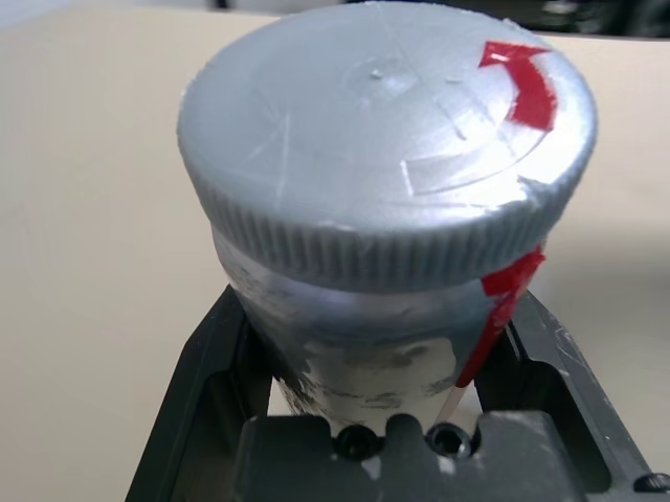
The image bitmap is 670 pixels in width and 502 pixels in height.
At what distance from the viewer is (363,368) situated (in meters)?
0.08

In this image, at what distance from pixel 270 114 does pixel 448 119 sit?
2.7 cm

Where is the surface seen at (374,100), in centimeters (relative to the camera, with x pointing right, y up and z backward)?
(0.6, 2.4, -6.4)

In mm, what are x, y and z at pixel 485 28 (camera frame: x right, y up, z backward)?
(27, 40, -73)

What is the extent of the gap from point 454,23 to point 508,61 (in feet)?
0.05

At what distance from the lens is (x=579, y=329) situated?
279 millimetres

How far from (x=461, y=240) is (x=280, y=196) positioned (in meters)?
0.02

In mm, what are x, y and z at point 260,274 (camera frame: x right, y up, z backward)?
(-12, -3, -65)

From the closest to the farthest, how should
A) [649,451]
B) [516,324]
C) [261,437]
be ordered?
1. [261,437]
2. [516,324]
3. [649,451]

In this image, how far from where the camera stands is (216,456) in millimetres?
79

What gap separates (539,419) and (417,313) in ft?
0.09

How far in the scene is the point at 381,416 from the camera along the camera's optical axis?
0.09m

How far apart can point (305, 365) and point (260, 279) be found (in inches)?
1.00

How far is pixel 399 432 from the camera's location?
63 mm

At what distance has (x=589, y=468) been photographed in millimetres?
66

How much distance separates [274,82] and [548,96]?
0.141ft

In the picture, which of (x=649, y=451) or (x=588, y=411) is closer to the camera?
(x=588, y=411)

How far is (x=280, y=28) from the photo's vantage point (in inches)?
3.00

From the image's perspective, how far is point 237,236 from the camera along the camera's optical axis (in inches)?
2.39

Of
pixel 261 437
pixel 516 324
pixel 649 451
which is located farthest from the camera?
pixel 649 451

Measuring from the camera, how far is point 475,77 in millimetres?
66

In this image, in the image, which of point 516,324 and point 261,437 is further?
point 516,324

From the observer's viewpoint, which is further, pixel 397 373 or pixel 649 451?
pixel 649 451
